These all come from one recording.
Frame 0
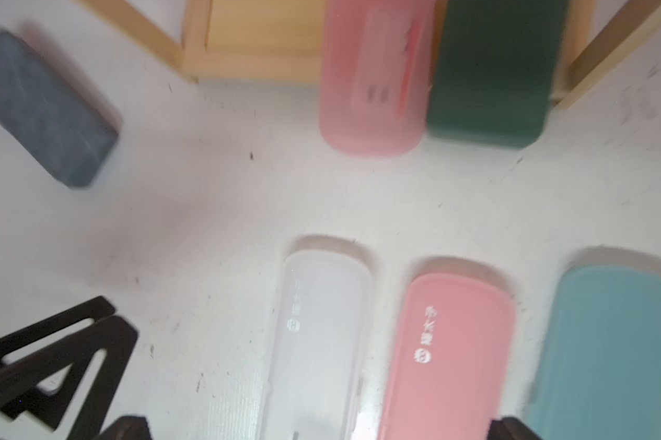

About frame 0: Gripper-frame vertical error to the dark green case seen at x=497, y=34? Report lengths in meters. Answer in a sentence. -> In the eye-in-hand camera, the up/down gap between the gripper's aim and the dark green case seen at x=497, y=34 is 0.096 meters up.
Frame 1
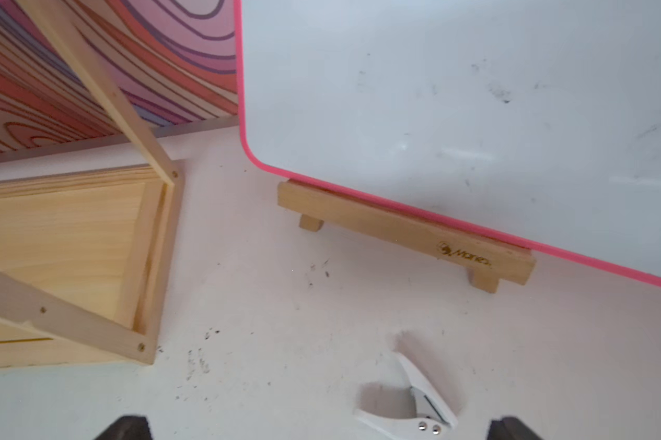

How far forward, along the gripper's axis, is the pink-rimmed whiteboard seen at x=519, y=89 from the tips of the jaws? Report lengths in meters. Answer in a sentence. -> In the gripper's forward direction, the gap from the tips to the pink-rimmed whiteboard seen at x=519, y=89 measures 0.159 meters.
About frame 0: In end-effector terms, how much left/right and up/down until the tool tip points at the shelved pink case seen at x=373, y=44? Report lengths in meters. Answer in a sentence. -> In the plane normal to the approach direction, the tool must move to align with the shelved pink case seen at x=373, y=44 by 0.032 meters right and 0.091 meters up.
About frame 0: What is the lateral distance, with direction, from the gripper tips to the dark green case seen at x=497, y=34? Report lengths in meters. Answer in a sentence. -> The sideways correction needed to align the end effector with the dark green case seen at x=497, y=34 is 0.104 meters right.
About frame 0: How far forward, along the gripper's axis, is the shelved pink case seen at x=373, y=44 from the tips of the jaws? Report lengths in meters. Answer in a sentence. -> Measured along the approach axis, the fingertips are short of the shelved pink case seen at x=373, y=44 by 0.209 meters.
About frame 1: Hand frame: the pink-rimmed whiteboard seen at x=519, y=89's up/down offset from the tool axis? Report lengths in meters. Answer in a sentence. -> To line the gripper up with the pink-rimmed whiteboard seen at x=519, y=89 in its own frame, it must move 0.069 meters up.
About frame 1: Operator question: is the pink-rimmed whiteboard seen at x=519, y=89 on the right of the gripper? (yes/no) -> yes
